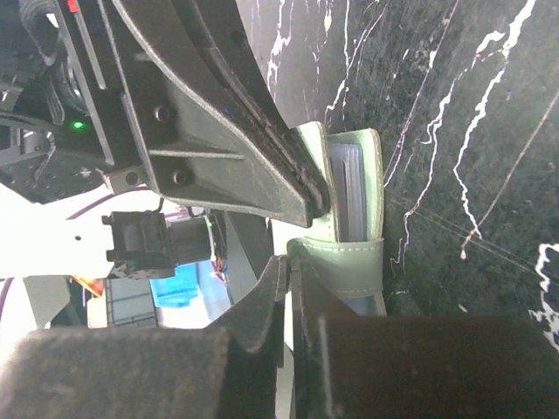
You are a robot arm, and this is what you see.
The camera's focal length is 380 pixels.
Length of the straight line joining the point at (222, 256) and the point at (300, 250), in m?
Somewhere around 0.374 metres.
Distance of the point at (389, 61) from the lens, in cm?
Close to 12.9 centimetres.
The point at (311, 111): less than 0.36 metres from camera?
yes
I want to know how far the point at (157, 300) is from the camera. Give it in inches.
39.9 inches from the camera.
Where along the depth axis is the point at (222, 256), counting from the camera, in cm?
About 51.6 centimetres from the camera.
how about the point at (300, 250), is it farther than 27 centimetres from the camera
no
